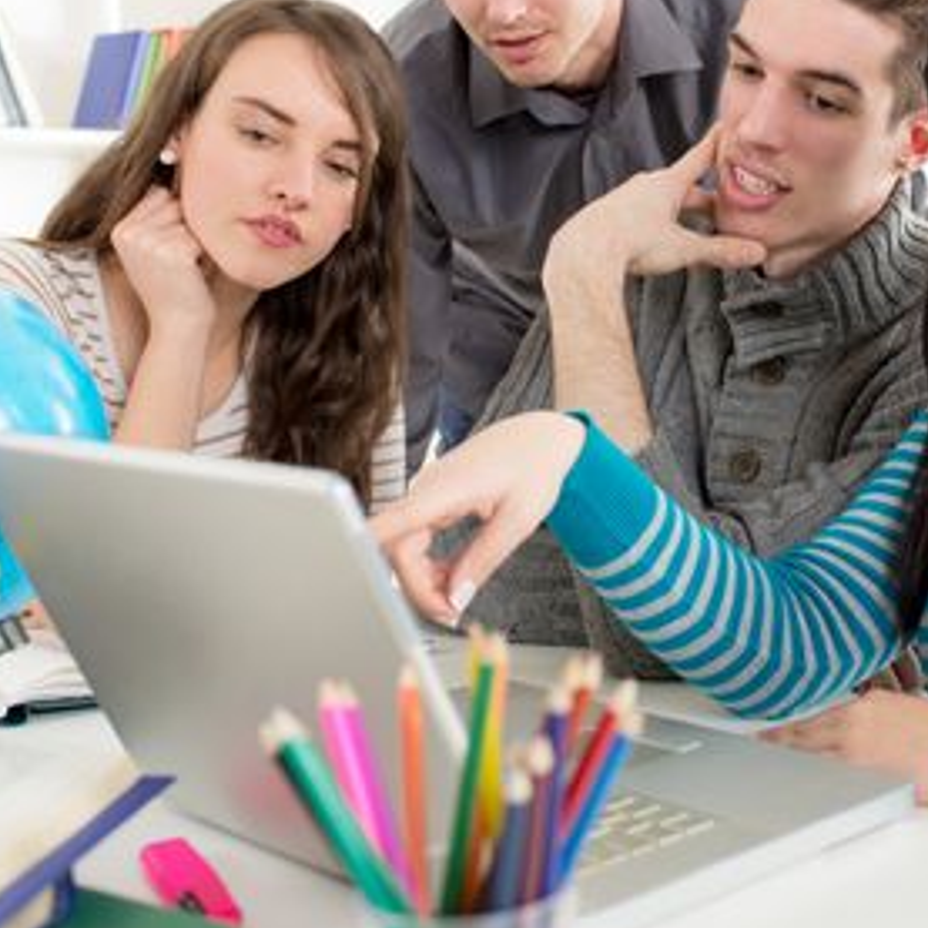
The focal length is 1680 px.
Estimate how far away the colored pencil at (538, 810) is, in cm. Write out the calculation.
Opposite edges: (538, 736), (537, 900)
Actual size across the line of sight ≈ 5.3 cm
Size in pixels = √((538 - 537)² + (900 - 736)²) = 164 px
Distance = focal length × actual size / size in pixels = 1680 × 5.3 / 164 = 54.3 cm
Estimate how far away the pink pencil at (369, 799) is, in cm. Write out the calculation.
Opposite edges: (335, 682), (400, 890)
Actual size across the line of sight ≈ 6.9 cm
Size in pixels = √((400 - 335)² + (890 - 682)²) = 218 px
Distance = focal length × actual size / size in pixels = 1680 × 6.9 / 218 = 53.2 cm
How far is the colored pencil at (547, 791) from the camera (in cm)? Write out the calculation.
Opposite edges: (554, 685), (546, 896)
Actual size across the line of sight ≈ 6.8 cm
Size in pixels = √((554 - 546)² + (896 - 685)²) = 211 px
Distance = focal length × actual size / size in pixels = 1680 × 6.8 / 211 = 54.1 cm
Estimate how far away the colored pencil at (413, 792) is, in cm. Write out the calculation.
Opposite edges: (410, 666), (418, 915)
Actual size across the line of sight ≈ 8.0 cm
Size in pixels = √((418 - 410)² + (915 - 666)²) = 249 px
Distance = focal length × actual size / size in pixels = 1680 × 8.0 / 249 = 54.0 cm
